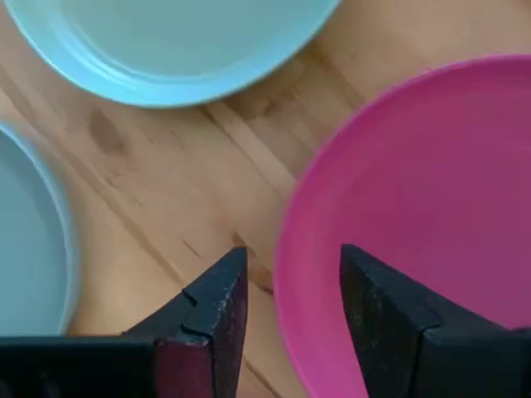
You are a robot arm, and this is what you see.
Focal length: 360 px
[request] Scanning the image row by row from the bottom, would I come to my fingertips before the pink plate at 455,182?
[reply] yes
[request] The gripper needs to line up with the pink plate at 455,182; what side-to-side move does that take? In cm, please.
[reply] right by 8.4
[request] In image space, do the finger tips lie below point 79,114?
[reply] yes
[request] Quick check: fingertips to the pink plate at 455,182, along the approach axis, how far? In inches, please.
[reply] 2.8
